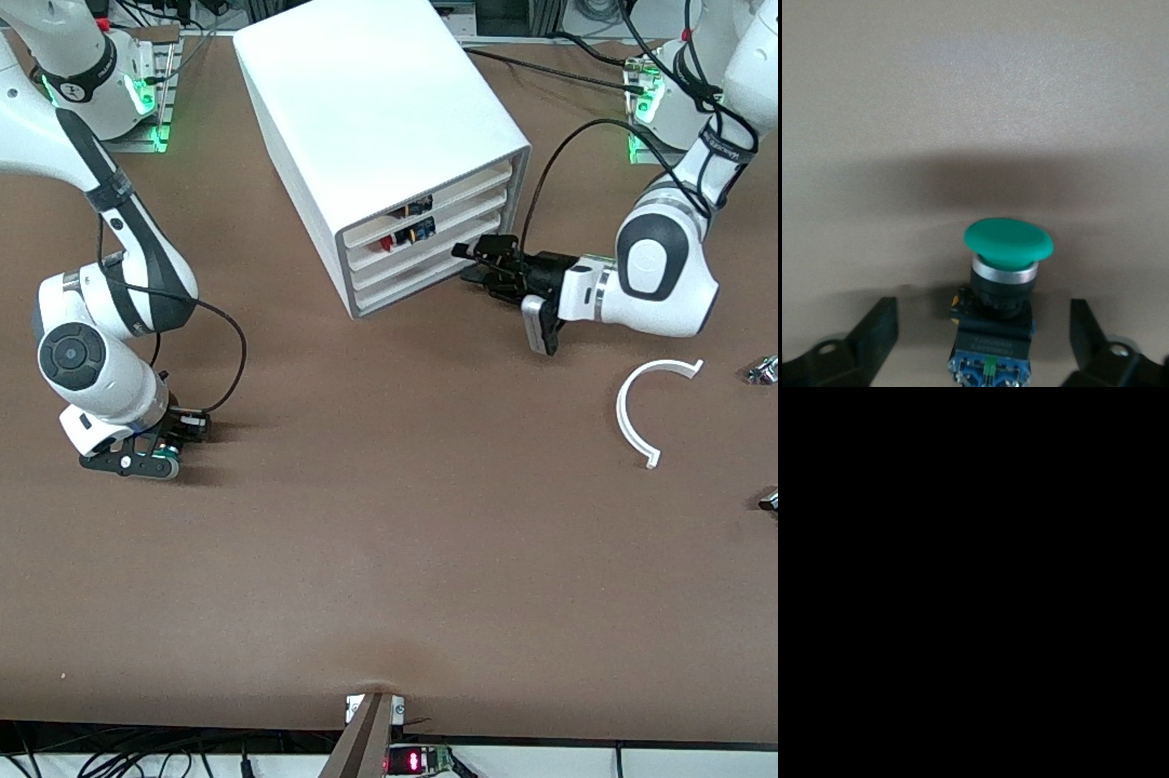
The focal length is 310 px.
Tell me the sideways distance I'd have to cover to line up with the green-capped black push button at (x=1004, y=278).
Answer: Right by 0.4 in.
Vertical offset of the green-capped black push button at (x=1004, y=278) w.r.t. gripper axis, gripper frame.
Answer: Up by 1.2 in.
